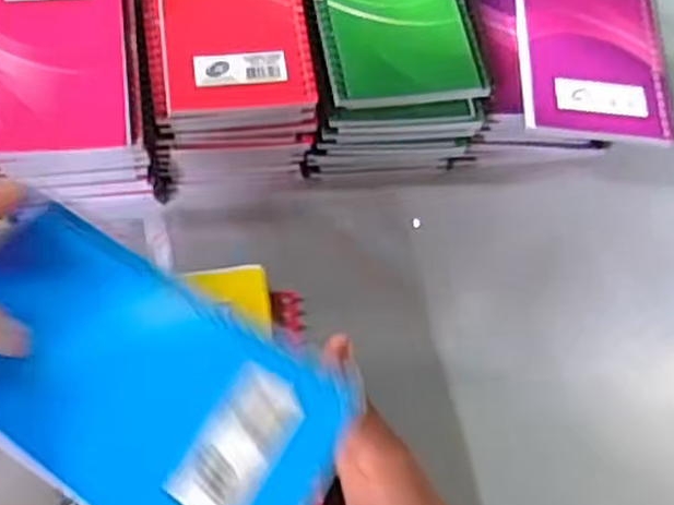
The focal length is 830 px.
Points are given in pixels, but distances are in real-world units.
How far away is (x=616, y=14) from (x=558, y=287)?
0.168 metres

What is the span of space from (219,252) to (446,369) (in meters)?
0.149

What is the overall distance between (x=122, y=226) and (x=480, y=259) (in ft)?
0.724

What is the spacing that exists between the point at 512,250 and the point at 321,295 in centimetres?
12.0

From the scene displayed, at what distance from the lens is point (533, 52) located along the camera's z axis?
0.502 metres

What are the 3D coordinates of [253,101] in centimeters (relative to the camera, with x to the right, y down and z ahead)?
(-4.6, -8.3, 44.8)

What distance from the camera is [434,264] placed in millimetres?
522

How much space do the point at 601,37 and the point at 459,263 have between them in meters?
0.157

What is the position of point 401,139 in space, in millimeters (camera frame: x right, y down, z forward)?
(36, -67, 494)

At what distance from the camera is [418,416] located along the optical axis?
1.660 feet

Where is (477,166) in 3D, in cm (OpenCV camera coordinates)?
(8.6, -5.6, 55.0)

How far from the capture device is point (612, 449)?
50.1 cm

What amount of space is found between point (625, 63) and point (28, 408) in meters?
0.412

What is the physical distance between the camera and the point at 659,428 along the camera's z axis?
0.511 meters

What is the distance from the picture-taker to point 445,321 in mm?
515

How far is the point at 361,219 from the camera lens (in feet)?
1.737

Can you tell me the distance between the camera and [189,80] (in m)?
0.444

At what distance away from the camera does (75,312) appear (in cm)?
26.1
